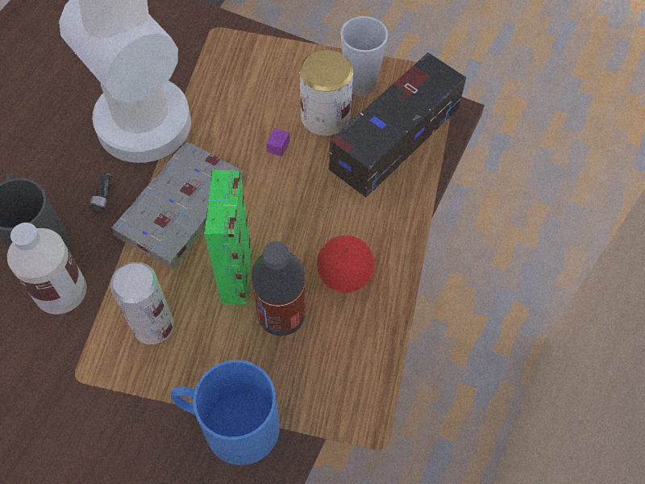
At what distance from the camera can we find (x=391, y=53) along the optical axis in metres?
2.152

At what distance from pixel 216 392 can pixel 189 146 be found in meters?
0.377

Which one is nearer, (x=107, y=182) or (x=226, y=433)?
(x=226, y=433)

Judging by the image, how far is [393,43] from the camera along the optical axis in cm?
216.8

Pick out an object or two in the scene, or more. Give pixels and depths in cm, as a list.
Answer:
- can [142, 302]: 90.9 cm
- box [396, 124]: 110.0 cm

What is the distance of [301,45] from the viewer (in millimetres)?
1265

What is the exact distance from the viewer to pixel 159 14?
1.297 meters

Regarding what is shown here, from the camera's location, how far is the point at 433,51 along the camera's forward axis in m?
2.157

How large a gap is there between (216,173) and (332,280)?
20.7 centimetres

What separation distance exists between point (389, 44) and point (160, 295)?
141.4 centimetres

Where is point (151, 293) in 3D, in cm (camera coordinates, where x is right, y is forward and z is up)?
(-19.5, 91.0, -5.8)

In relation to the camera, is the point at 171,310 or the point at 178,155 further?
the point at 178,155

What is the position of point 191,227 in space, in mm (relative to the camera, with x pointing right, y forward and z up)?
(-177, 1075, 19)

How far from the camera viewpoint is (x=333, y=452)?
163.1 centimetres

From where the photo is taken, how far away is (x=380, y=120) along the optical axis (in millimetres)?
1104

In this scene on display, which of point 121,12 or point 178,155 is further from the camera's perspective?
point 178,155

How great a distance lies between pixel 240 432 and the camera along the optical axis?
0.960 metres

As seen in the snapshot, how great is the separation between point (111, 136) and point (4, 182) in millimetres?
182
